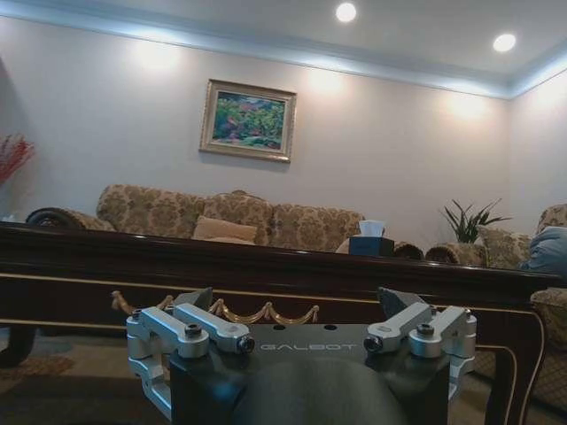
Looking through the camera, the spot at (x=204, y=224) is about 255.5 cm away.
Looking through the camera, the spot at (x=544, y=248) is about 150.9 cm away.
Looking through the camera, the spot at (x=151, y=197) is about 259.4 cm away.
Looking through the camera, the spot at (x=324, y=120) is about 321.0 cm away.
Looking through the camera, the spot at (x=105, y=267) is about 72.8 cm away.
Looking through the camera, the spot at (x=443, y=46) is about 314.3 cm away.
